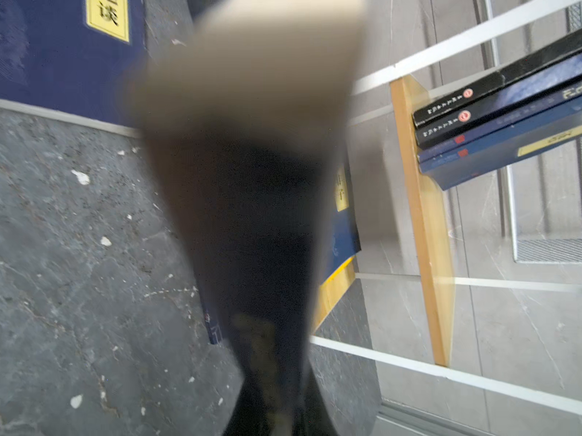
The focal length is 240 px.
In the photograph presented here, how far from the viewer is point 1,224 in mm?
156

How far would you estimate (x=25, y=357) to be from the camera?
0.16 meters

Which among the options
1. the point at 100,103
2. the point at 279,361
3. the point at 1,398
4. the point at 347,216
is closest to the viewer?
the point at 279,361

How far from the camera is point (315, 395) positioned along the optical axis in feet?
0.22

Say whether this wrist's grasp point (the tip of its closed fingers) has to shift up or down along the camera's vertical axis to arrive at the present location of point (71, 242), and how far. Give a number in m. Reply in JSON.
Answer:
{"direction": "up", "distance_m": 0.033}

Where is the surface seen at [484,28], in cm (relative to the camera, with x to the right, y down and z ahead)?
(13.9, -12.8, 18.2)

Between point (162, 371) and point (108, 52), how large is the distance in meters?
0.28

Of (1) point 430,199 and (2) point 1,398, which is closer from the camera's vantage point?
(2) point 1,398

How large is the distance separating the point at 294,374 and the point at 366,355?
10.68 inches

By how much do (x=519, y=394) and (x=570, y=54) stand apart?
0.26 m

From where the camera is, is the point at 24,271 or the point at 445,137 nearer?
the point at 24,271

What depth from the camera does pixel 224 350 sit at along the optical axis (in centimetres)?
28.4

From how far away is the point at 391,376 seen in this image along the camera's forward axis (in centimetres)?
66.6

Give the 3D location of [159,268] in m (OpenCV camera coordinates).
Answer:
(-0.129, 0.047, 0.236)

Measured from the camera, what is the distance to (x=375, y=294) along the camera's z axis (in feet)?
2.11

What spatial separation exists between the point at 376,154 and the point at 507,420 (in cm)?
60.7

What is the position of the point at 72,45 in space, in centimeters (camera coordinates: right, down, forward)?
(-17.5, -13.0, 19.1)

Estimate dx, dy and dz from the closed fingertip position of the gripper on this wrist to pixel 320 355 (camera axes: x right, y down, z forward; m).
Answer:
(0.057, 0.186, 0.356)

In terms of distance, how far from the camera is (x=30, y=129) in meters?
0.17

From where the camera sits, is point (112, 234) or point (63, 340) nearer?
point (63, 340)

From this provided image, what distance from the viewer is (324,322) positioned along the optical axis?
471 millimetres

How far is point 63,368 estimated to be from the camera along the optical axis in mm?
173

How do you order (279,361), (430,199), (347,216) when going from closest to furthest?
(279,361) < (430,199) < (347,216)

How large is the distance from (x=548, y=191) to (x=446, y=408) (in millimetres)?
508

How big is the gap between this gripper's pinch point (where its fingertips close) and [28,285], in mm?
191

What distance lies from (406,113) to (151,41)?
0.881ft

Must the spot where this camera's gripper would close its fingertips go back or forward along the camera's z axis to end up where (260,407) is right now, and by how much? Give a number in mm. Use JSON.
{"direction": "back", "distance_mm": 30}
